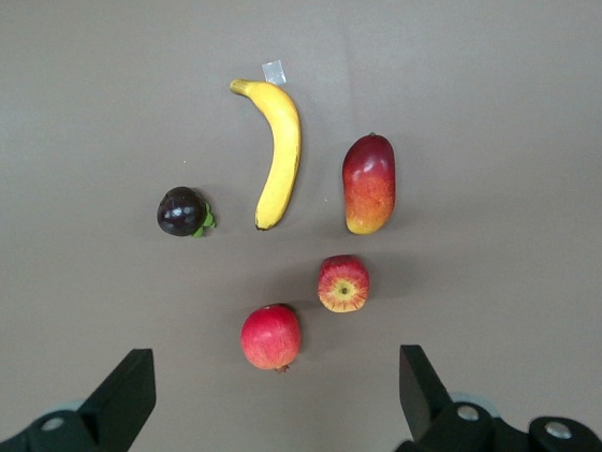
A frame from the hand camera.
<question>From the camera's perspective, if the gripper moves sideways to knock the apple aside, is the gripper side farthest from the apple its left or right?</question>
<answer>Left.</answer>
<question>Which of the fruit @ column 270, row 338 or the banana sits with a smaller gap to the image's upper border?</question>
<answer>The banana.</answer>
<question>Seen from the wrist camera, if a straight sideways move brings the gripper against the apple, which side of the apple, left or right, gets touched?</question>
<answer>Left.</answer>
